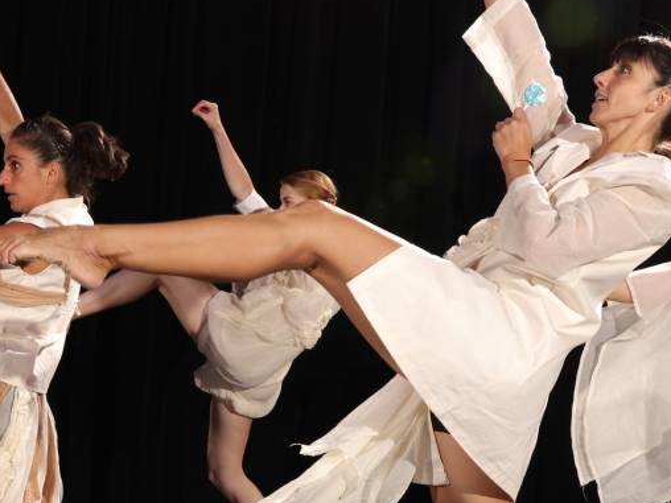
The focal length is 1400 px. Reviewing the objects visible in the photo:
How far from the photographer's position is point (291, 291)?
4.14 m

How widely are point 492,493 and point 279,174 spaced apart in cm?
302

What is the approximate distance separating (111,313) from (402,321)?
3.07 metres

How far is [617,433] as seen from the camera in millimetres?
3145

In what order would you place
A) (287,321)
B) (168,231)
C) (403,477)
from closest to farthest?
(168,231) < (403,477) < (287,321)

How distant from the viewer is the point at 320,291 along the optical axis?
4.15 m

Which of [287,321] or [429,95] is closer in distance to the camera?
[287,321]

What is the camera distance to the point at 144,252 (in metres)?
2.15

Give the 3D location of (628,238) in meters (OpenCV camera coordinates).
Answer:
(0.51, -0.02, 2.50)

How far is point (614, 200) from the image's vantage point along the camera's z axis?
2.51m

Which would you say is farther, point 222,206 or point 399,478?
point 222,206

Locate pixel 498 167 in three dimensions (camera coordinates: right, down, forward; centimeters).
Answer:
(63, -33, 555)

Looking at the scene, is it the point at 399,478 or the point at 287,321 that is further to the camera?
the point at 287,321

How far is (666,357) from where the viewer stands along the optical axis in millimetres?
3543

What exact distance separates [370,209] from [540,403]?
10.0 ft

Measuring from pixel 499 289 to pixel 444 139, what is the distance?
314 centimetres

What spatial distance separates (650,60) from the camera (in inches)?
109

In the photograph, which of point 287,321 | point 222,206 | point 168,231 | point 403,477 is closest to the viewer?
point 168,231

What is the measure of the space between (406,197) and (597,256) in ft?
10.1

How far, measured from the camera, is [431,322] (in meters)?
2.31

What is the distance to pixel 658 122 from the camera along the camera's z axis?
277 cm

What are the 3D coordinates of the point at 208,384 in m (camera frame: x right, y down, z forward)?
(-0.40, 0.42, 4.33)

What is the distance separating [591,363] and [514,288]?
0.84m
